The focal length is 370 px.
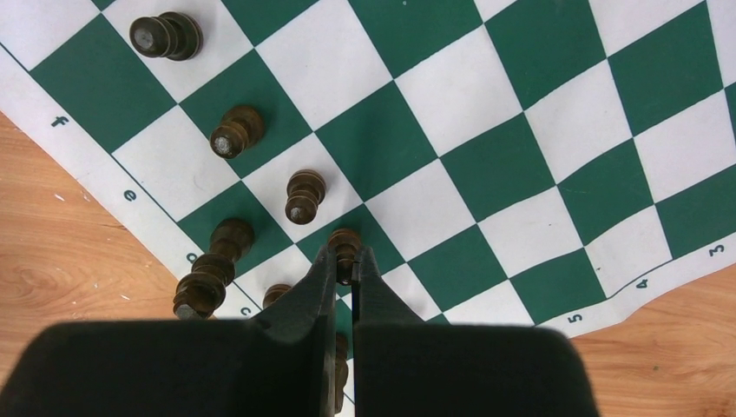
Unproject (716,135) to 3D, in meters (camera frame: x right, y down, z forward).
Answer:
(0.150, -0.030, 0.158)

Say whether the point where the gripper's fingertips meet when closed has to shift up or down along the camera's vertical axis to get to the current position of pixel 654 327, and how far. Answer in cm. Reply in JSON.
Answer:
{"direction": "down", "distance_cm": 4.8}

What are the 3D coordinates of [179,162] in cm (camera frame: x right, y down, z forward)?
(-7.6, -1.8, 15.3)

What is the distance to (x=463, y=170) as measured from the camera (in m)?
0.160

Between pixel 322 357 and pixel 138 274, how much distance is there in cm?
15.8

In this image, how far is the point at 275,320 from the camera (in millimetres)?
77

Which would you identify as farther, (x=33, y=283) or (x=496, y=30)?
(x=33, y=283)

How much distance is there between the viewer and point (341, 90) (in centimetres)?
14.4

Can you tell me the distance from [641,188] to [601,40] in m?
0.070

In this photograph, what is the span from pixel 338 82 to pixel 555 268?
0.135m

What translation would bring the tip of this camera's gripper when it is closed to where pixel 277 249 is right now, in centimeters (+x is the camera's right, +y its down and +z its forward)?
(-3.4, 0.0, 2.3)

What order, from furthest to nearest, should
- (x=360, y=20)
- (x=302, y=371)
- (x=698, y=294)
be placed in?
(x=698, y=294) > (x=360, y=20) > (x=302, y=371)

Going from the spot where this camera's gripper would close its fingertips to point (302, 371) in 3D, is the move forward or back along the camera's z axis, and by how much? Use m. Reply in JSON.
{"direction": "back", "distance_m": 0.099}

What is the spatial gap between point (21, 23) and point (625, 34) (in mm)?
218

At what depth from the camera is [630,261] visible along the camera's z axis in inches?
7.22

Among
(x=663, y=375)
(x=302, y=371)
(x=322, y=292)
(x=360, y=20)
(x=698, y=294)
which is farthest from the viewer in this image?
(x=663, y=375)

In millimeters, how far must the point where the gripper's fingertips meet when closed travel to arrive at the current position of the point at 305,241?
30

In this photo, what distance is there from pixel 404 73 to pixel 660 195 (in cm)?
13.1

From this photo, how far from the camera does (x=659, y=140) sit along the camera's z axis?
0.518 ft

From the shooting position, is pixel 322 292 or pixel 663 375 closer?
pixel 322 292

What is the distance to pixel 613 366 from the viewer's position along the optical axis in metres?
0.216

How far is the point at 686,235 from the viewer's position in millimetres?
179

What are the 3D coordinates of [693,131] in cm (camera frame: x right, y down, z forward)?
(13.9, -3.2, 15.7)

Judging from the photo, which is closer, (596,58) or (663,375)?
(596,58)

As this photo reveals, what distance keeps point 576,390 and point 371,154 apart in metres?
0.131

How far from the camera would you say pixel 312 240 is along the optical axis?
17.1cm

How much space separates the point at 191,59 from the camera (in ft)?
0.448
